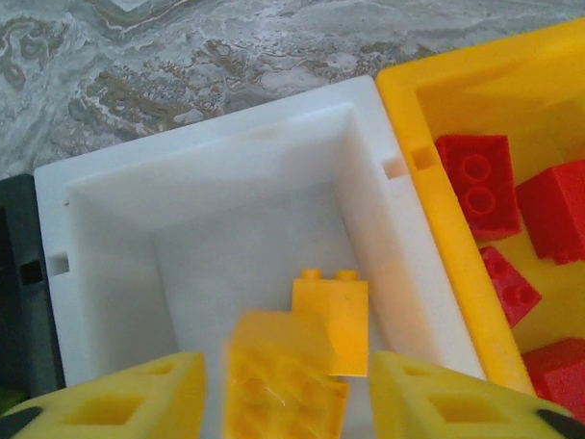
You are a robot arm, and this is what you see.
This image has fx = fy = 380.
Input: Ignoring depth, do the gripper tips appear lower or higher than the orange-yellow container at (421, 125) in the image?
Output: The gripper tips are lower in the image.
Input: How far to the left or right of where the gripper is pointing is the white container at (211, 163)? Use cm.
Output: Should be 2.8 centimeters left.
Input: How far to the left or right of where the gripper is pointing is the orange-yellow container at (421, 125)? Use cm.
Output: Should be 4.4 centimeters right.
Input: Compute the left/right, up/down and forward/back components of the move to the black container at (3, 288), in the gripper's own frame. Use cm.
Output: Move 14.8 centimeters left, 3.9 centimeters down and 9.2 centimeters forward.
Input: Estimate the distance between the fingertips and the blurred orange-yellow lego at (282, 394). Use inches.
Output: My estimate: 2.1 inches.
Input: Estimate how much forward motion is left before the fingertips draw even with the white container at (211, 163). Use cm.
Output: Roughly 6.6 centimeters ahead of the tips.
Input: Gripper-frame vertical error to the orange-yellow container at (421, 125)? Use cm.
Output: The gripper should go 5.0 centimeters up.
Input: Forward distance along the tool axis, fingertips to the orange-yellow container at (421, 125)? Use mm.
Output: Roughly 57 millimeters ahead of the tips.
